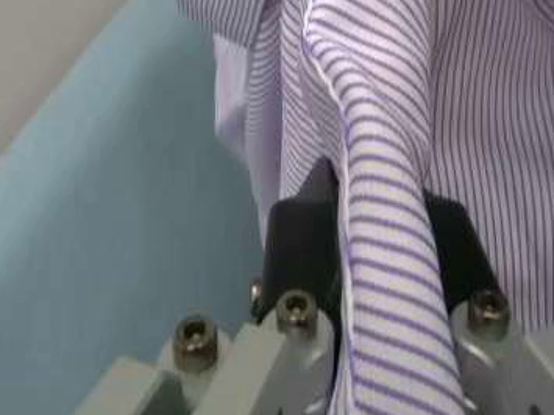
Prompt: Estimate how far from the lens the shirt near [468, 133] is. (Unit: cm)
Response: The camera sees the shirt near [468, 133] at a depth of 15.6 cm.

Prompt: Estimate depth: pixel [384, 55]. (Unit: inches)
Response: Measured from the camera, pixel [384, 55] is 4.9 in away.

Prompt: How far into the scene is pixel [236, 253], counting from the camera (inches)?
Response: In this image, the depth of pixel [236, 253] is roughly 30.3 in.

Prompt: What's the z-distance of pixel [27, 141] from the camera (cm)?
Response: Pixel [27, 141] has a depth from the camera of 56.6 cm.

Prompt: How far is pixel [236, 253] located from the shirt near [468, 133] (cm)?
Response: The direct distance between pixel [236, 253] and the shirt near [468, 133] works out to 63.1 cm.

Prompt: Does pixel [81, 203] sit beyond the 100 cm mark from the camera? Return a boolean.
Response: false

